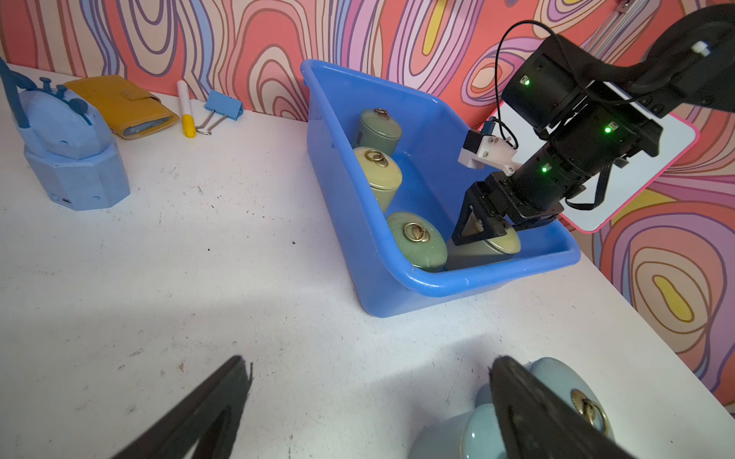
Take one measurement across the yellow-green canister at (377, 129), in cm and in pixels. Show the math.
Real size ≈ 7.4 cm
Edge pixels: (358, 124), (401, 136)
Apparent size = √((401 - 358)² + (136 - 124)²) = 45 px
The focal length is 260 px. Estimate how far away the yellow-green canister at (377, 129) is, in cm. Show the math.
Depth = focal length · real size / apparent size = 260 · 7.4 / 45 = 42.8 cm
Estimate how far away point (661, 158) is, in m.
0.534
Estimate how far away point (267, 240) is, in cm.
31.6
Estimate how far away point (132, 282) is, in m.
0.235
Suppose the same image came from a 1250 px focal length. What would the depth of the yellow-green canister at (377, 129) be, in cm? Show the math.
Depth = focal length · real size / apparent size = 1250 · 7.4 / 45 = 205.6 cm
